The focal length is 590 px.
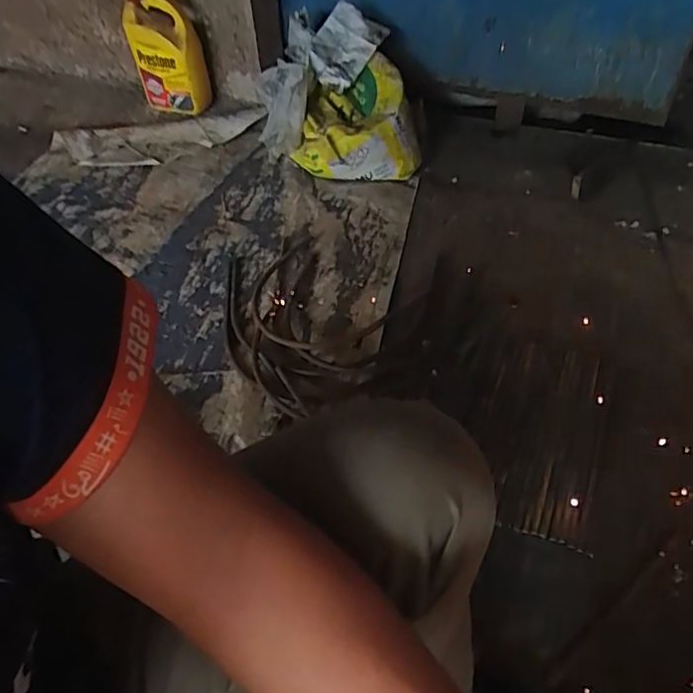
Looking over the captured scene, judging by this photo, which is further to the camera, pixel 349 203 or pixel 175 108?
pixel 175 108

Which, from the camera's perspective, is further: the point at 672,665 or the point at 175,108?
the point at 175,108

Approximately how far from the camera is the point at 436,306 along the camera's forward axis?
1.089 m

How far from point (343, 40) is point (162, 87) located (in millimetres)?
566

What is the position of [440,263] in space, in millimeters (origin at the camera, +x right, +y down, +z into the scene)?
(185, -164, 1155)

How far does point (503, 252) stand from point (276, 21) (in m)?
1.004

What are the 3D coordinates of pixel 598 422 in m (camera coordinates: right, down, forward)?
(0.370, 0.111, 0.861)

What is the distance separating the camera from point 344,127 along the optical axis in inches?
56.26

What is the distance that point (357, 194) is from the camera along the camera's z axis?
1430mm

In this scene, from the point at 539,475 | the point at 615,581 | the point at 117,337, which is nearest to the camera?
the point at 117,337

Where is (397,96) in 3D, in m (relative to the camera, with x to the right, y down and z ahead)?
(0.135, -0.656, 1.532)

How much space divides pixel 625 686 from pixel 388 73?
55.77 inches

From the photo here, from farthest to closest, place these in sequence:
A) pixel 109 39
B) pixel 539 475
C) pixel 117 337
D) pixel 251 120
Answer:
pixel 109 39
pixel 251 120
pixel 539 475
pixel 117 337

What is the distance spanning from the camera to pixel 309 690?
283 mm

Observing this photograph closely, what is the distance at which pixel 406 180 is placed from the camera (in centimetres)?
141.4

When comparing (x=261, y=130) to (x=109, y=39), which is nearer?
(x=261, y=130)

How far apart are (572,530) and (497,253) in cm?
57.2

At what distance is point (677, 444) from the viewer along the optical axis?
821 millimetres

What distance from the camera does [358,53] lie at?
148.3cm

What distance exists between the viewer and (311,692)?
11.16 inches

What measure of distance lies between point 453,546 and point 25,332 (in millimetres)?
259

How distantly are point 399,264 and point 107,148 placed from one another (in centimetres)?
94.0

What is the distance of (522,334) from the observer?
1.043 metres
